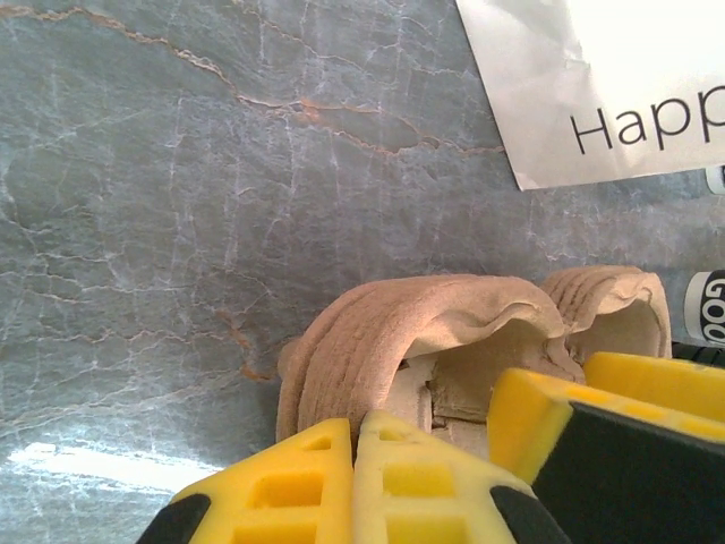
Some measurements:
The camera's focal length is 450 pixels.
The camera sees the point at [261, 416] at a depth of 16.8 cm.
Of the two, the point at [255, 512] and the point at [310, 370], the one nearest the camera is the point at [255, 512].
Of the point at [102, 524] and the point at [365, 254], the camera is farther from the point at [365, 254].
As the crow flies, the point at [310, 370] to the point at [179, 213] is 7.4 cm.
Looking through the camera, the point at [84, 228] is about 13.2 cm away.
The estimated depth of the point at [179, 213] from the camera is 14.7 cm.
